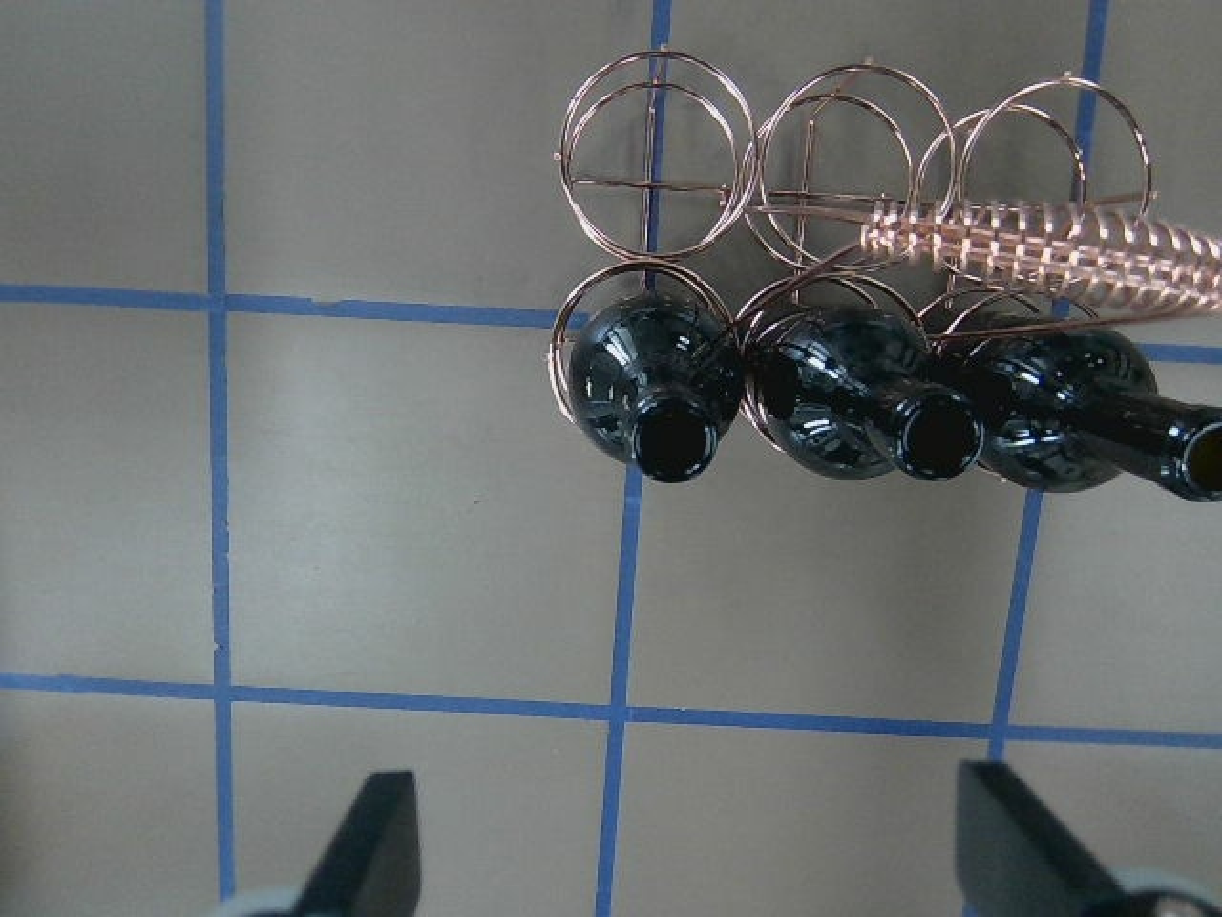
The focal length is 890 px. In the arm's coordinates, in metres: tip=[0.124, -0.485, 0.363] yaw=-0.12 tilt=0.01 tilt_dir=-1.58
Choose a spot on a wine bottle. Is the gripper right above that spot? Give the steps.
Wine bottle: at (655, 363)
Where the gripper would land: (636, 482)
Gap right in the picture ≈ 0.004 m
Gap up in the picture ≈ 0.072 m
Picture right, in the arm's axes = (cos(yaw), sin(yaw)) = (cos(-0.12), sin(-0.12)) = (0.993, -0.120)
Picture up, in the arm's axes = (-sin(yaw), cos(yaw)) = (0.120, 0.993)
Move = gap right × picture right + gap up × picture up = 0.004 × (0.993, -0.120) + 0.072 × (0.120, 0.993) = (0.013, 0.071) m
Goal = tip + move = (0.124, -0.485) + (0.013, 0.071) = (0.137, -0.414) m
Distance to move = √(0.013² + 0.071²) = 0.072 m
Lined up (within 0.02 m)? 0.072 ≥ 0.02, so no
